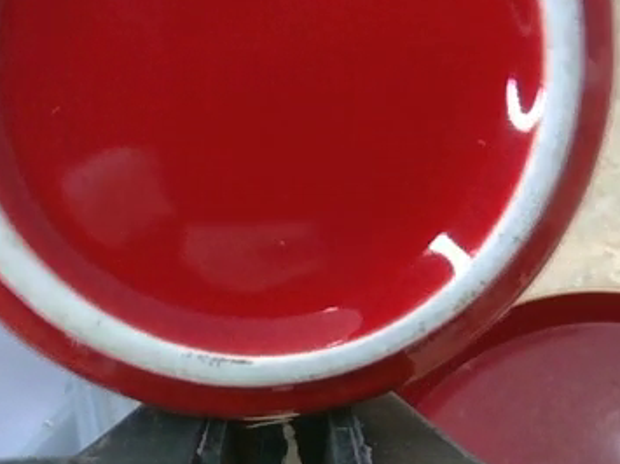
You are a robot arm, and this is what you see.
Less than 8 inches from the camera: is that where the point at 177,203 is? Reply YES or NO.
YES
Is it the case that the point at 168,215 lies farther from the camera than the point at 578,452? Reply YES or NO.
NO
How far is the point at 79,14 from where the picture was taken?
3.3 inches
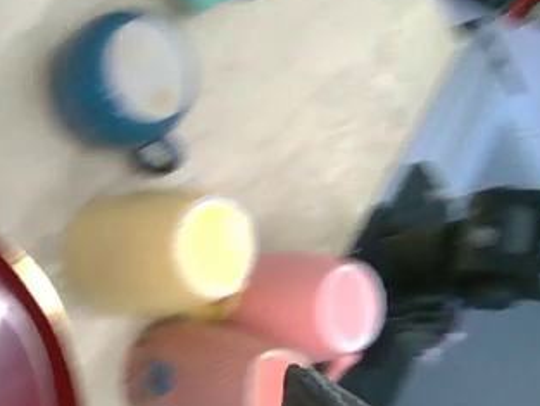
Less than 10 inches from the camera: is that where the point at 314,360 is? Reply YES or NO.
NO
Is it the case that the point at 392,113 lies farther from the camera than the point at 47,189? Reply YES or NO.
YES
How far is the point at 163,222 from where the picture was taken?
16.1 inches
